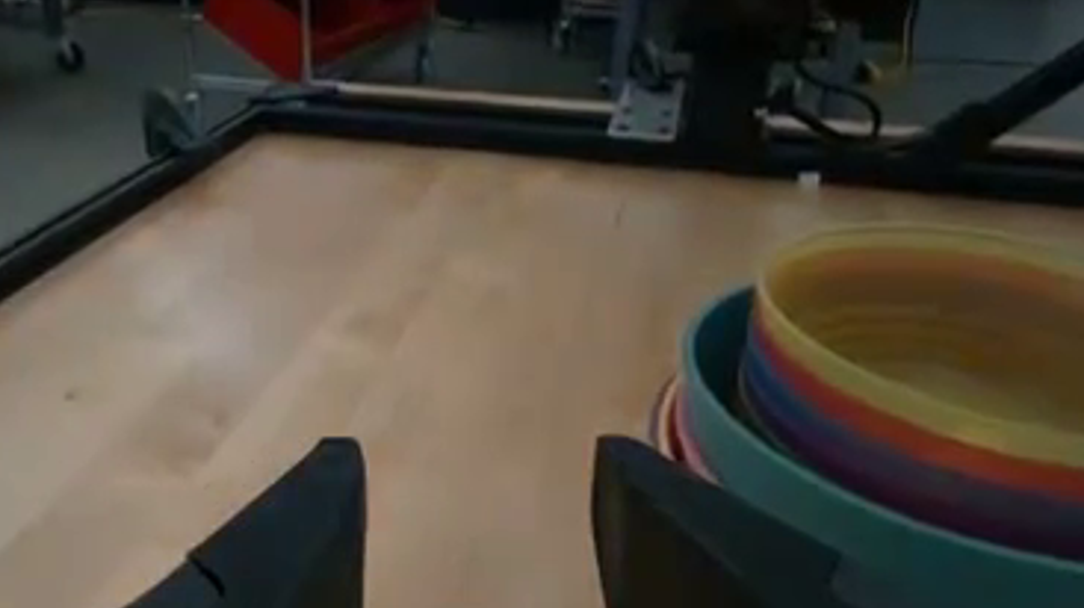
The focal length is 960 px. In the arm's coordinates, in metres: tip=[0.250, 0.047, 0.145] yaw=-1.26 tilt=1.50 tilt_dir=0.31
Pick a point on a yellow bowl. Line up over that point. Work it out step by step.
Yellow bowl: at (1029, 337)
Where the gripper would land: below the image
Offset right in the image ≈ 0.178 m
Offset up in the image ≈ 0.163 m
Image right, in the arm's axes = (cos(yaw), sin(yaw)) = (cos(-1.26), sin(-1.26)) = (0.306, -0.952)
Image up, in the arm's axes = (-sin(yaw), cos(yaw)) = (0.952, 0.306)
Move = offset right · image right + offset up · image up = 0.178 · (0.306, -0.952) + 0.163 · (0.952, 0.306) = (0.210, -0.120) m
Target = tip + move = (0.250, 0.047) + (0.210, -0.120) = (0.460, -0.073) m
Length of the move = √(0.210² + (-0.120)²) = 0.242 m
Lined up before moving (within 0.02 m)? 0.242 ≥ 0.02, so no
